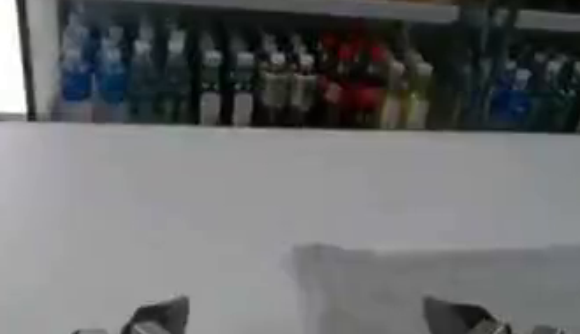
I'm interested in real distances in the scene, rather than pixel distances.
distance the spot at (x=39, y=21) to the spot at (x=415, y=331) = 104.3 cm.
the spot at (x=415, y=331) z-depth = 33.3 cm.
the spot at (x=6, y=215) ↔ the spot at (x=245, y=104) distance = 95.7 cm.
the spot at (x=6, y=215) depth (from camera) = 37.3 cm.
